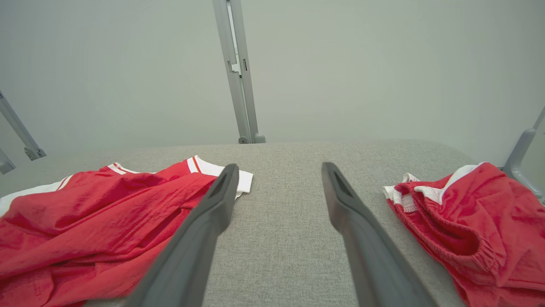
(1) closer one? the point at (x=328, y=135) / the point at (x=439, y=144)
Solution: the point at (x=439, y=144)
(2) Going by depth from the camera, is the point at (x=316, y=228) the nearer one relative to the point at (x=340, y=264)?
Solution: no
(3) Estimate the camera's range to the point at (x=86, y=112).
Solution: 80.9 cm
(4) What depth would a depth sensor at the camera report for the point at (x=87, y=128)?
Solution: 84.6 cm
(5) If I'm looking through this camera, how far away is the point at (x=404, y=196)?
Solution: 26.5 cm
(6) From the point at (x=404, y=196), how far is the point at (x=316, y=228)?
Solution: 12.2 cm
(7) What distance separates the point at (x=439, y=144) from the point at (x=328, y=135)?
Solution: 36.3 cm
